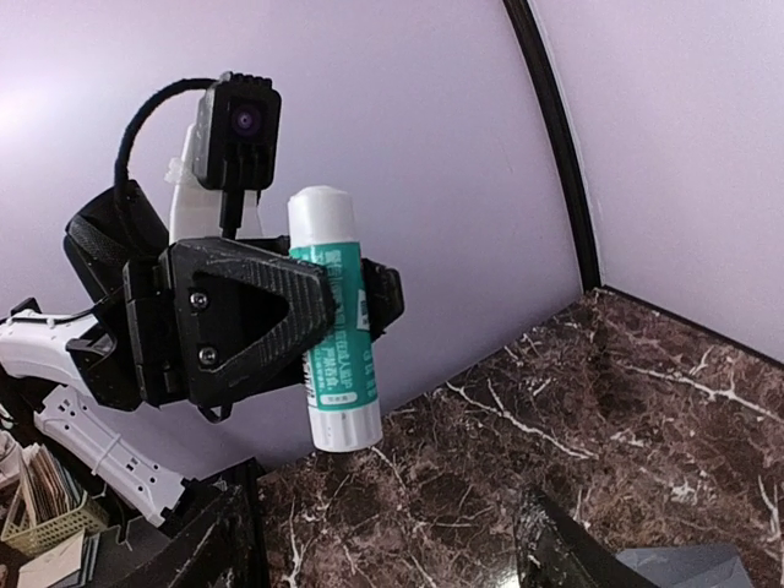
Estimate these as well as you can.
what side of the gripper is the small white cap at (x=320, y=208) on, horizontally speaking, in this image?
left
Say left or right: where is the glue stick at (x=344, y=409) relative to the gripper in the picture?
left
